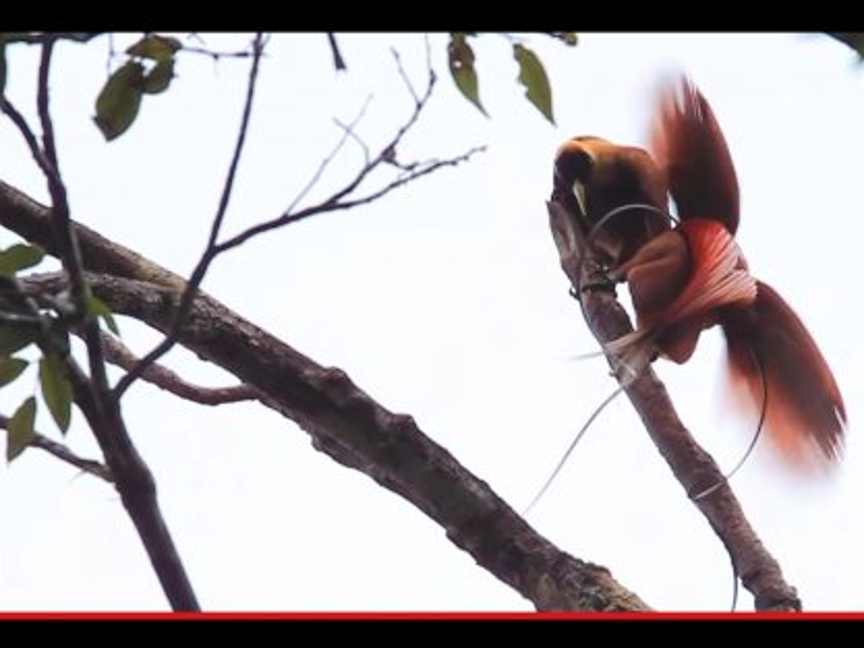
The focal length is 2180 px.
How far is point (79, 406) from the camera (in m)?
1.400
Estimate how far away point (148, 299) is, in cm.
166.3
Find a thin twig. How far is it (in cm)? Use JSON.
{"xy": [96, 379], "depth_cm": 137.1}
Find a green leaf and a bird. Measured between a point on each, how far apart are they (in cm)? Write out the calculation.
Green leaf: pixel (465, 69), depth ≈ 140.0 cm
Bird: pixel (699, 270), depth ≈ 181.1 cm
Difference across the image ≈ 23.3 cm
Depth difference = 181.1 − 140.0 = 41.1 cm
Straight-line distance = √(difference across the image² + depth difference²) = √(23.3² + 41.1²) = 47.2 cm
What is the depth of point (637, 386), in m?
1.761
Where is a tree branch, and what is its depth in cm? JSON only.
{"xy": [330, 417], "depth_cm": 160.2}
